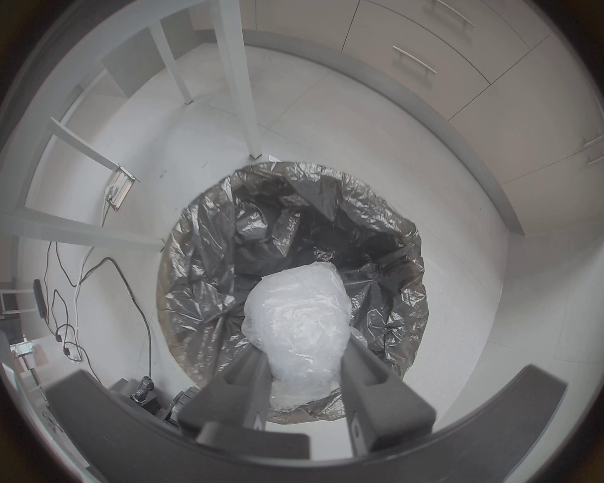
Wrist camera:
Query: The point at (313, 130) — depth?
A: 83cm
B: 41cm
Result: B: 41cm
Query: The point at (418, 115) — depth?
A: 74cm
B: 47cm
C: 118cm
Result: B: 47cm
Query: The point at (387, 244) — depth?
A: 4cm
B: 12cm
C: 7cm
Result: B: 12cm
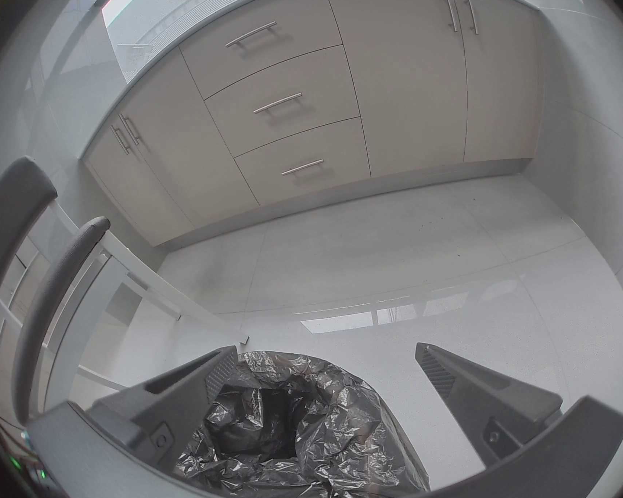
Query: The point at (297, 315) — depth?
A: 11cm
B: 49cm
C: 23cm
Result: B: 49cm
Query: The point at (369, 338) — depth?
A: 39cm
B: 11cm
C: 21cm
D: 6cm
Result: A: 39cm
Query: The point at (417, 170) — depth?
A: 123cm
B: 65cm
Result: B: 65cm
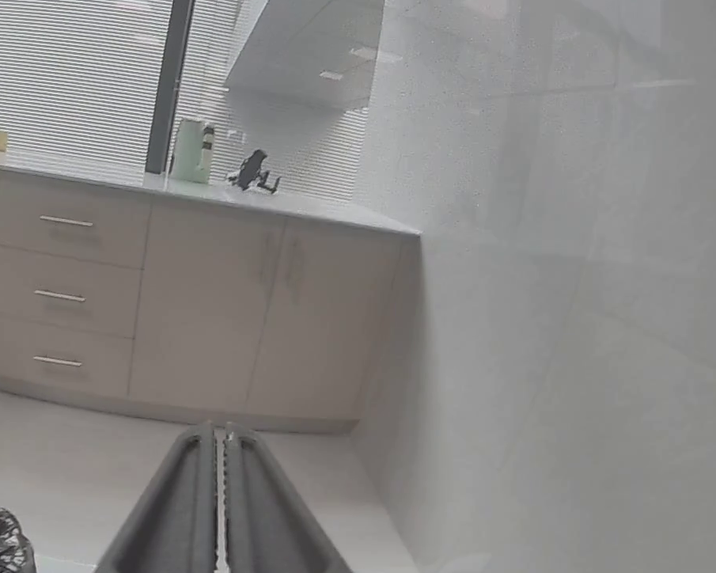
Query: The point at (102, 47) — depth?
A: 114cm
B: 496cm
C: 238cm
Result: A: 114cm
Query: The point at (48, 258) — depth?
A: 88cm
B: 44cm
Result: A: 88cm
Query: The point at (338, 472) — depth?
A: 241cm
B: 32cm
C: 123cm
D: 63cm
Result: C: 123cm
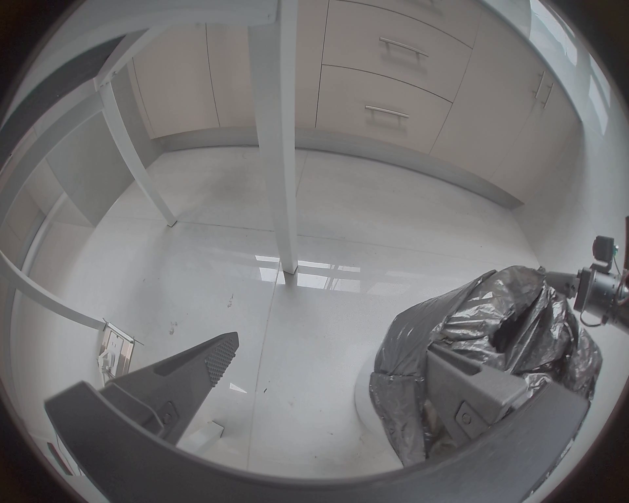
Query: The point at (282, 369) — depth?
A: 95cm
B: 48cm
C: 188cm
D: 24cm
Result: D: 24cm
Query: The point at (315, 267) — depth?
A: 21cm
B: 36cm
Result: B: 36cm
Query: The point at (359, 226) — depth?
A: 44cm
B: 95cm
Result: A: 44cm
